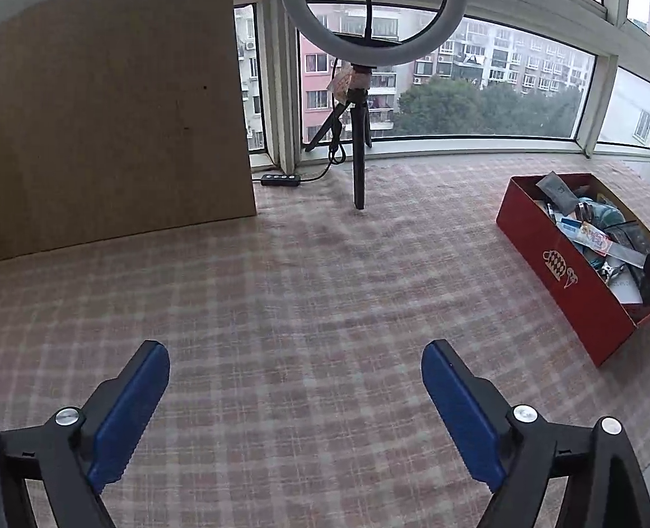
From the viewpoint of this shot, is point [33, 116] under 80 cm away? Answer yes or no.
yes
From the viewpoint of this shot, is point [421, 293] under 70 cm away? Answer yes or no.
yes
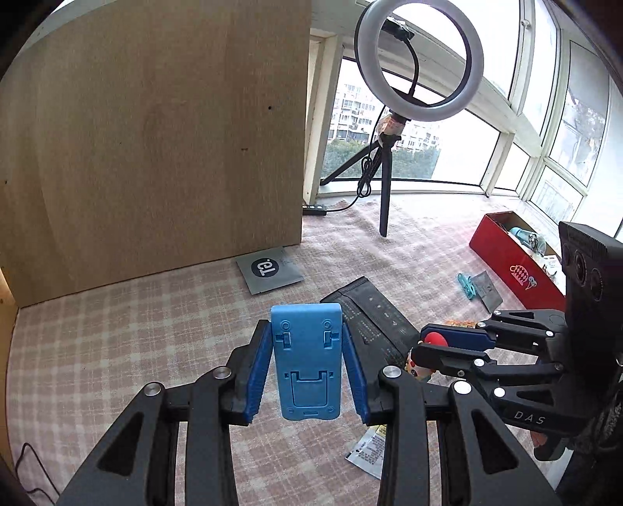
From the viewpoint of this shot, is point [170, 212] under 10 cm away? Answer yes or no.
no
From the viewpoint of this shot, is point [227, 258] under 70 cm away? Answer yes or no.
yes
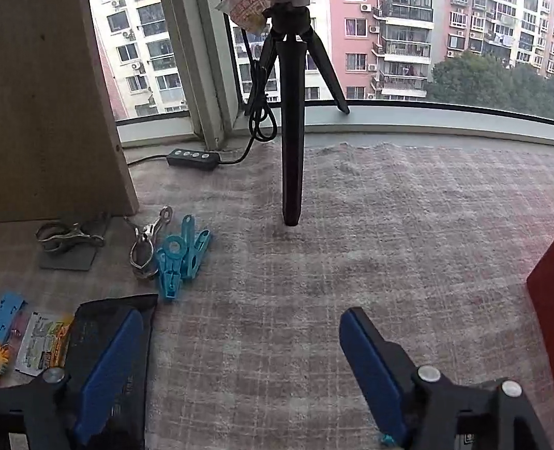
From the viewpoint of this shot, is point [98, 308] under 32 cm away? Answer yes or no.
yes
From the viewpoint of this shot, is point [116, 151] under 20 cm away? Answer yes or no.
no
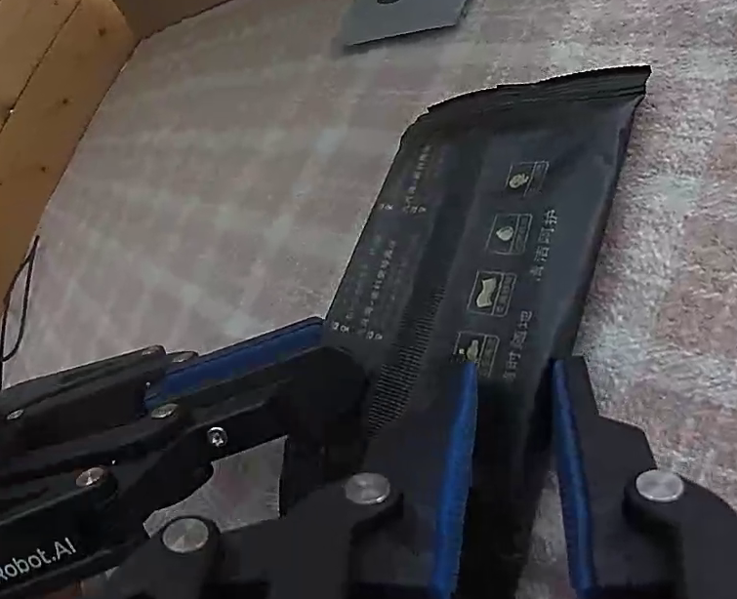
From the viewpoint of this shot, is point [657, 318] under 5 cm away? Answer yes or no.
no
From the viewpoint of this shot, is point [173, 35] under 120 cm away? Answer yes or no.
yes
